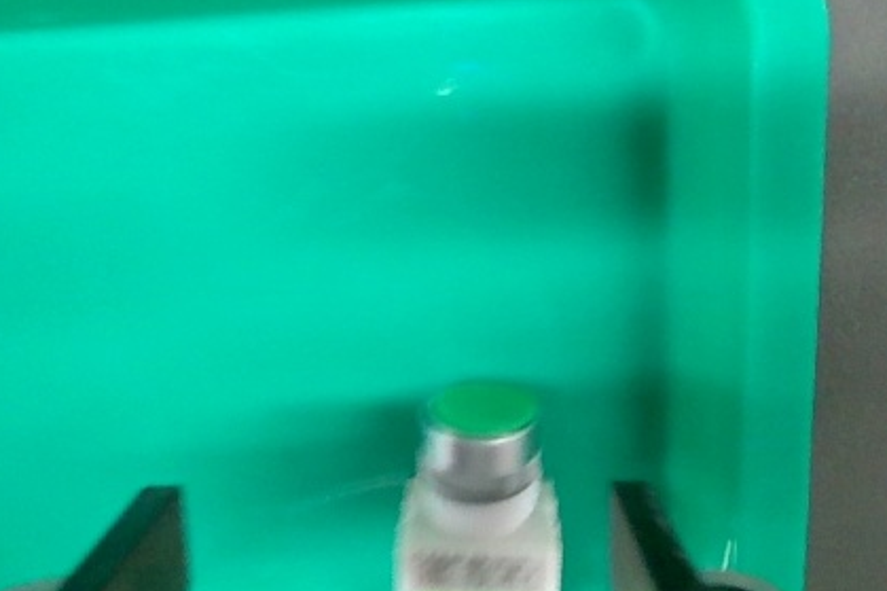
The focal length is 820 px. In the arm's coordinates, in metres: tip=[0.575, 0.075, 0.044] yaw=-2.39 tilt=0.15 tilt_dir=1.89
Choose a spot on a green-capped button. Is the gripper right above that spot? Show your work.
Green-capped button: pixel (483, 536)
Where the gripper would land: (415, 472)
Offset right in the picture ≈ 0.016 m
Offset up in the picture ≈ -0.012 m
Picture right, in the arm's axes = (cos(yaw), sin(yaw)) = (cos(-2.39), sin(-2.39)) = (-0.731, -0.683)
Picture up, in the arm's axes = (-sin(yaw), cos(yaw)) = (0.683, -0.731)
Move = offset right × picture right + offset up × picture up = 0.016 × (-0.731, -0.683) + (-0.012) × (0.683, -0.731) = (-0.020, -0.002) m
New position = tip + move = (0.575, 0.075) + (-0.020, -0.002) = (0.555, 0.073) m
Length of the move = √((-0.020)² + (-0.002)²) = 0.02010 m
Lined up (within 0.02 m)? 0.02010 ≥ 0.02, so no
